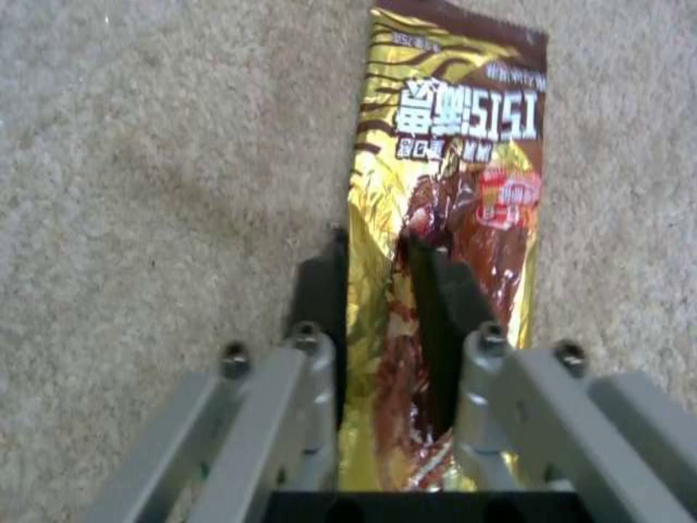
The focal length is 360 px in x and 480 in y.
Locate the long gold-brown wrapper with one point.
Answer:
(450, 131)

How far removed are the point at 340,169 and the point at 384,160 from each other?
1.8 centimetres

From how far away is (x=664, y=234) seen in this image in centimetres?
14.8

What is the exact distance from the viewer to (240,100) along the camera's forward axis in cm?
14.0

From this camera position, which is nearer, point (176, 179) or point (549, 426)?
point (549, 426)

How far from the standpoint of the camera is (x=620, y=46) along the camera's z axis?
16.2 cm

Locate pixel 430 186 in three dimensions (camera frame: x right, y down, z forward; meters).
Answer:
(0.031, -0.023, 0.138)

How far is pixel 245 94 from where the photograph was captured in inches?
5.54

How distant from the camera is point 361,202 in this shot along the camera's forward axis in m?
0.135

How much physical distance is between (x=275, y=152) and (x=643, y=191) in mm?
157

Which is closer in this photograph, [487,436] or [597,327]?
[487,436]

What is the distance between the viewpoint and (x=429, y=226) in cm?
13.3

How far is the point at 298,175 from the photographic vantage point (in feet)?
0.460

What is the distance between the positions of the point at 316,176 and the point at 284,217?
0.018 m

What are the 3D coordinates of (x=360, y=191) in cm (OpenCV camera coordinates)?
(0.3, -2.1, 13.6)

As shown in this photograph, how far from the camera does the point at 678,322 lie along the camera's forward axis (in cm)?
14.2

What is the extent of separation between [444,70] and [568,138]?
0.061 m
